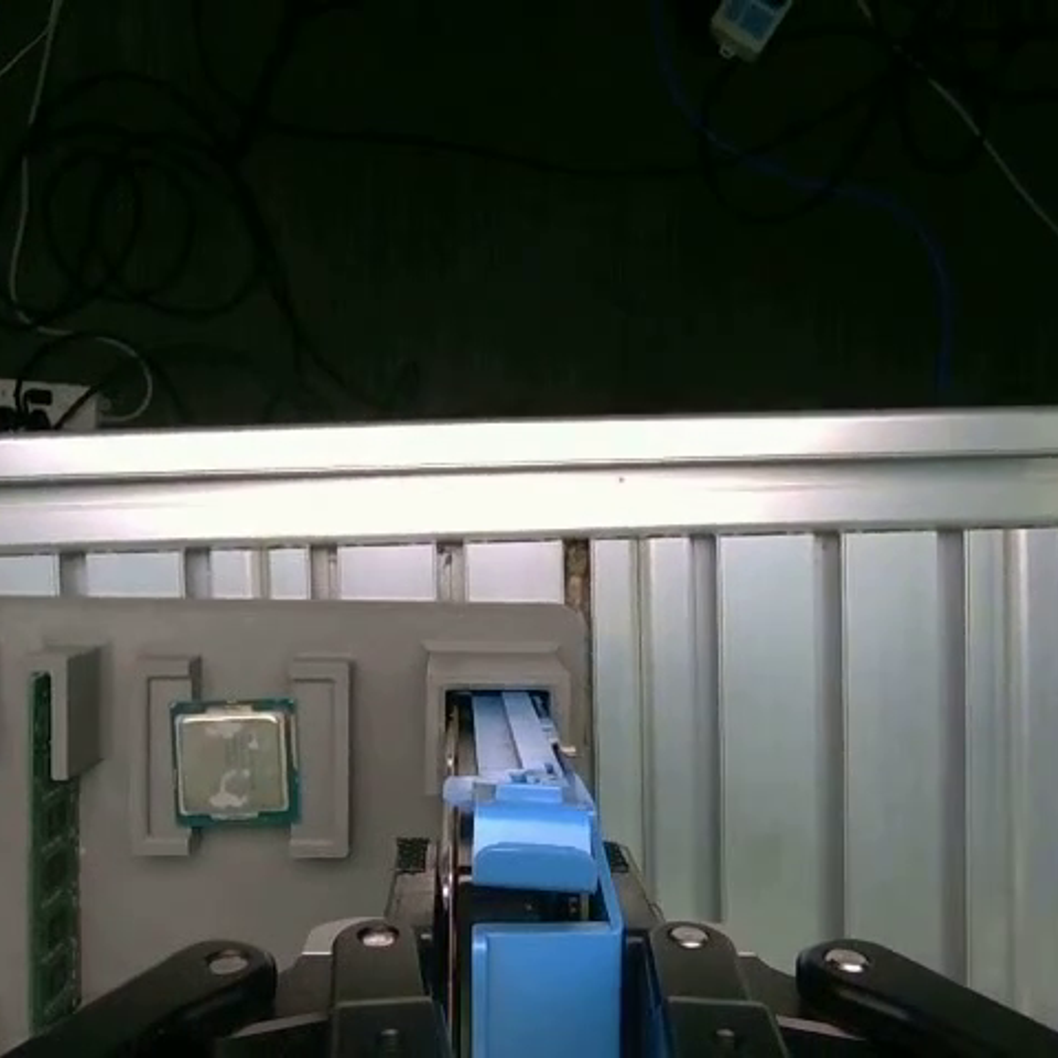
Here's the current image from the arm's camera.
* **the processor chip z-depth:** 10 inches
